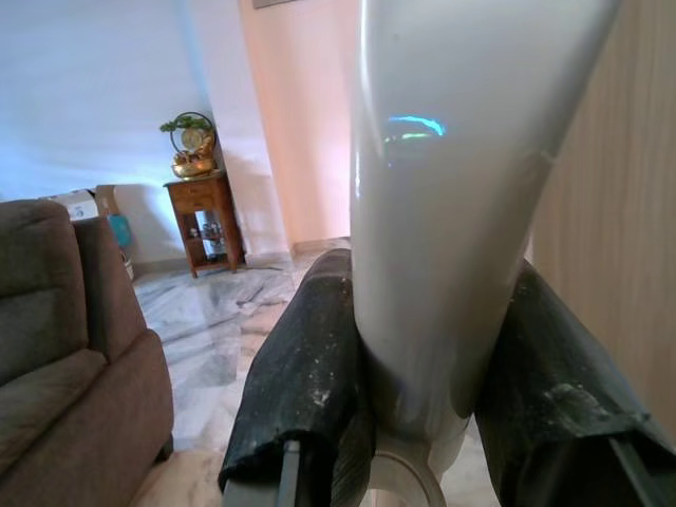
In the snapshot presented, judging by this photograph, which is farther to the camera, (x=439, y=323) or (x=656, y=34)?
(x=656, y=34)

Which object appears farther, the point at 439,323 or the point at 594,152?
the point at 594,152

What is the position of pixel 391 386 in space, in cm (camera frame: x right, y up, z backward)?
(0.8, -2.0, -6.4)

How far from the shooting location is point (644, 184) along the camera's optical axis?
96.2 cm

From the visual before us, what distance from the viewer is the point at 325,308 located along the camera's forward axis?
6.6cm

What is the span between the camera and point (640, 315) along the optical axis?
1.075 metres

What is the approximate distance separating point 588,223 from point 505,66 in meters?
1.100

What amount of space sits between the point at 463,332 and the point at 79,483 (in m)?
1.252

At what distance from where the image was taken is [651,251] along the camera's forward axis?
101.2cm

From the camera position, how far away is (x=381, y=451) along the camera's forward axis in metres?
0.067

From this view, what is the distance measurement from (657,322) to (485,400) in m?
1.285

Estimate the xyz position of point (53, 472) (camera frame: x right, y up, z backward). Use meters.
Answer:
(-0.616, -0.487, -0.937)

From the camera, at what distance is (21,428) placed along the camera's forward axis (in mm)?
892

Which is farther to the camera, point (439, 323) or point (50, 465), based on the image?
point (50, 465)

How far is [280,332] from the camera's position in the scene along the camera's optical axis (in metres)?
0.068

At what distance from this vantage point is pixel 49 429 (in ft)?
3.105

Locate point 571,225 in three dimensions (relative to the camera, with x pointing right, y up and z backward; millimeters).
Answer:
(552, 53, -1014)

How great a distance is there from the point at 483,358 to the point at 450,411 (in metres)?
0.010

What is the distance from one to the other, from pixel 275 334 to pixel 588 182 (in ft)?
3.566

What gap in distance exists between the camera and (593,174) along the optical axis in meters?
0.968
